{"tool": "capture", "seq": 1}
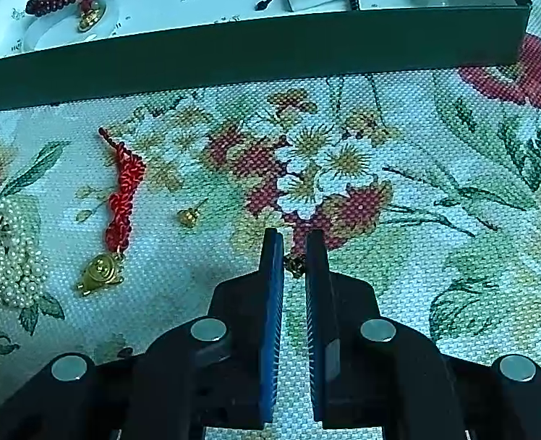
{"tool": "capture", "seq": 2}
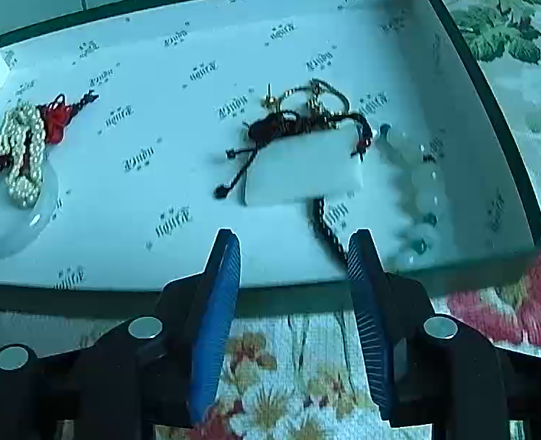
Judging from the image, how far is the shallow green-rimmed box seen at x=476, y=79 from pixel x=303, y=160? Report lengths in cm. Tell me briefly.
Around 9.1 cm.

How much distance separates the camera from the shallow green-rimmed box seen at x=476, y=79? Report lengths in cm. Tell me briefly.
Maybe 18.5 cm.

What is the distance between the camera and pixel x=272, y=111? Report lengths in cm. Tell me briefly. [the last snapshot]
23.7 cm from the camera.

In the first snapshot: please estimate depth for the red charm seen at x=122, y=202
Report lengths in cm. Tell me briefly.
17.1 cm or so.

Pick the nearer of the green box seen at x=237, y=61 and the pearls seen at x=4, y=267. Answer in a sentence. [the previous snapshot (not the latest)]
The nearer one is the pearls.

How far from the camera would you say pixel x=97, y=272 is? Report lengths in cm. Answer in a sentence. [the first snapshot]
It's roughly 15.5 cm from the lens.

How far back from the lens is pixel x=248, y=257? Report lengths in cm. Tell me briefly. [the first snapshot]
Somewhere near 15.7 cm.

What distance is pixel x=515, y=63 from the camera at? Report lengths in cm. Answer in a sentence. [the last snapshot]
It's 23.0 cm away.

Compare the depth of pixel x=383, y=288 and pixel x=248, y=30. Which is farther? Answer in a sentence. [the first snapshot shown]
That would be pixel x=248, y=30.

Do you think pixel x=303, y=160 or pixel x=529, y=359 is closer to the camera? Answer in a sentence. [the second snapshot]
That would be pixel x=529, y=359.

